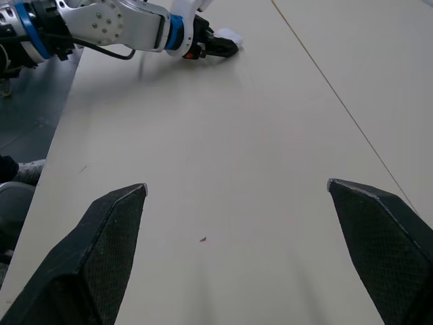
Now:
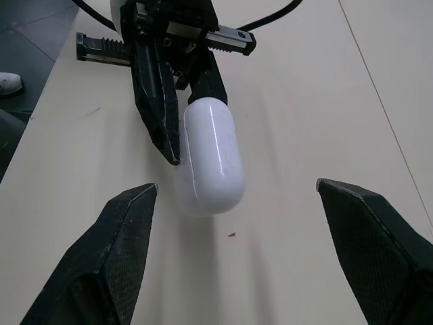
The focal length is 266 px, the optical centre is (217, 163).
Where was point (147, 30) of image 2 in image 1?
moved
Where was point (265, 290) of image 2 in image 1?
[242, 280]
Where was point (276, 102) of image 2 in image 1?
[239, 124]
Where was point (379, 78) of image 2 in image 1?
[338, 79]
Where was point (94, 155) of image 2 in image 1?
[91, 197]
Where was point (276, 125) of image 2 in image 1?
[241, 142]
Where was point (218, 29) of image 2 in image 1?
moved
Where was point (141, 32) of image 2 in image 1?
moved
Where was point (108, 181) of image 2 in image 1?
hidden
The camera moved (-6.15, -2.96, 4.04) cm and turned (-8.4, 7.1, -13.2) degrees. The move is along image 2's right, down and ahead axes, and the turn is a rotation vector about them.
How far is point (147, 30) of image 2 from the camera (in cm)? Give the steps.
Match in image 1: it moved, so can't triangulate
Depth: about 14.3 cm
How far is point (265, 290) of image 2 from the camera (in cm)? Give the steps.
Match in image 1: (242, 280)
Lens distortion: small
Without the rotation = (242, 280) rotated by (8.4, -7.1, 13.2) degrees = (187, 235)
Shift in x = 187 - 265 = -78 px
Pixels from centre = 187 - 217 = -30 px
Depth = (focal length * move right - pixels from centre * move ahead) / shift = (266 * (-6.15) - (-30) * 4.04) / (-78) = (-1635.9 - (-121.2)) / (-78) = -1514.7 / (-78) = 19.4 cm
